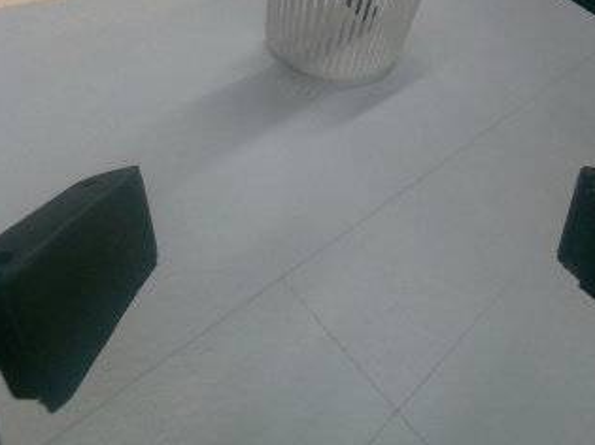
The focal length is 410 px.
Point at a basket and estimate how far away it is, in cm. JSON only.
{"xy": [346, 36], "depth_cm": 29.7}
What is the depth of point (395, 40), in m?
0.329
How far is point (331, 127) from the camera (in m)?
0.309
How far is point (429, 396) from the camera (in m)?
0.214
